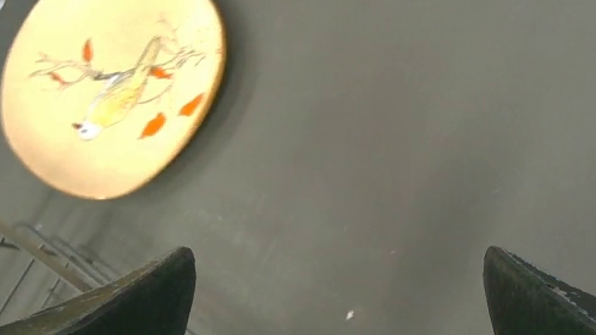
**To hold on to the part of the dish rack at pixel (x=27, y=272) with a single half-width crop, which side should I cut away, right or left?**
Right.

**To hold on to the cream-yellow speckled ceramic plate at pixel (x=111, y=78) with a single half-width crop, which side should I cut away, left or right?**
Right.

